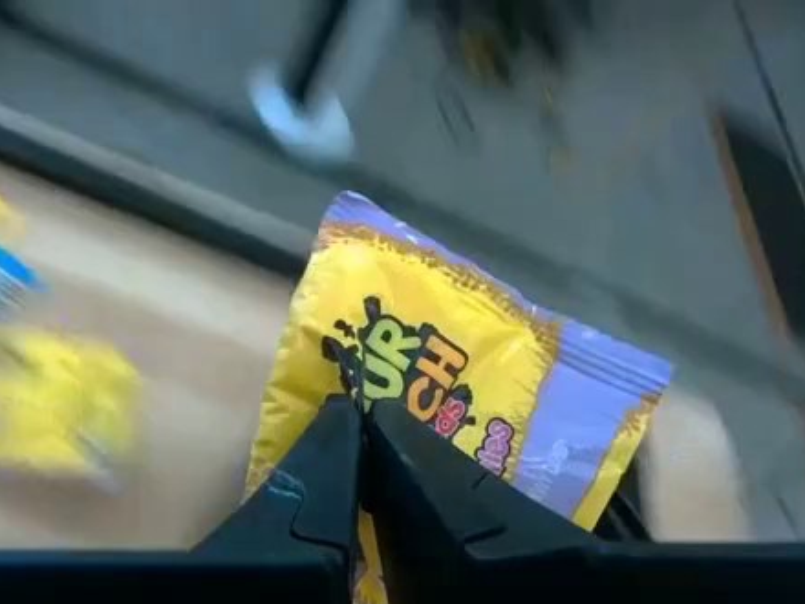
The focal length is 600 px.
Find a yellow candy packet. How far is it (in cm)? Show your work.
Pixel: (414, 330)
Endpoints: (283, 334), (611, 492)
Apparent size = √((611 - 283)² + (492 - 334)²) = 364 px
Physical size ≈ 7.3 cm
Depth = focal length × physical size / apparent size = 600 × 7.3 / 364 = 12.0 cm
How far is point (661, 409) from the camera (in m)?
0.453
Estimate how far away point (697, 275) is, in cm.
212.2
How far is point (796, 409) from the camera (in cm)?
195.0
